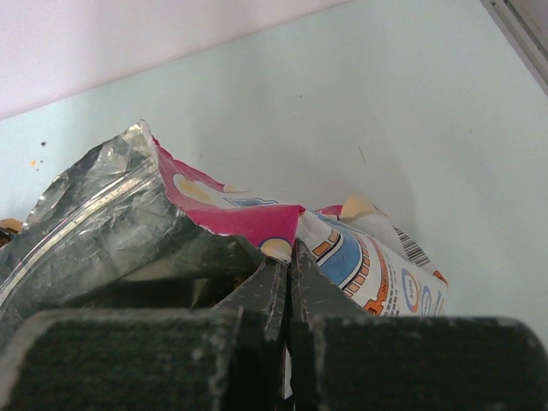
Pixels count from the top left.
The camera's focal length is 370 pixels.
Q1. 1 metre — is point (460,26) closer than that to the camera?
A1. yes

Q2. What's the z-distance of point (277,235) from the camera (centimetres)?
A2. 13.3 centimetres

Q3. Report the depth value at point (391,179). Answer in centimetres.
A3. 46.4 centimetres

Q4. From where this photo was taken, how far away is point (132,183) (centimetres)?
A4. 18.9 centimetres

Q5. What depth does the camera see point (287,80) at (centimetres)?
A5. 59.0 centimetres

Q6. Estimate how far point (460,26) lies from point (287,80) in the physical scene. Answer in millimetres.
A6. 277 millimetres

